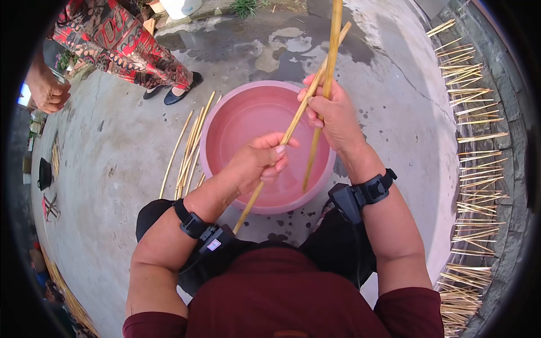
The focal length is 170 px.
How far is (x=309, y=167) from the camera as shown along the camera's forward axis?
371 millimetres

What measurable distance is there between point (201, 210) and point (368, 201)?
0.835ft

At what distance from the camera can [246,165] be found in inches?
9.80

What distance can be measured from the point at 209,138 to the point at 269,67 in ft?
1.622

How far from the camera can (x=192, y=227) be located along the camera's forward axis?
237 mm

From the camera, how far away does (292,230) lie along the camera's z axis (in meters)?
0.702

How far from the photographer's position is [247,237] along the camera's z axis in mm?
703

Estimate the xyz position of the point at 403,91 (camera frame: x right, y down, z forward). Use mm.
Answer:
(807, -488, 784)

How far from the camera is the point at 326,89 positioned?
21.6 centimetres

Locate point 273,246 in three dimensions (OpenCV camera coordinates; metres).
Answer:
(-0.002, 0.199, 0.411)

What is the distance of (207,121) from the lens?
1.940 feet

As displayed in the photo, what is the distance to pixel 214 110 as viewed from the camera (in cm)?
59.7

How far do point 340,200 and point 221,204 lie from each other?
0.182 metres

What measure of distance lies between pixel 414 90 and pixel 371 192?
3.677ft

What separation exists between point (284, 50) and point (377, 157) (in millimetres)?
858

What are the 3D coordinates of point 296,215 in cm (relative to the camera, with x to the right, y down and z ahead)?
(9.3, 19.7, 71.0)

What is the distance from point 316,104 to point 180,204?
0.255m

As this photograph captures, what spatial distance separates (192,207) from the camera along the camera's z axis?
24.2 cm
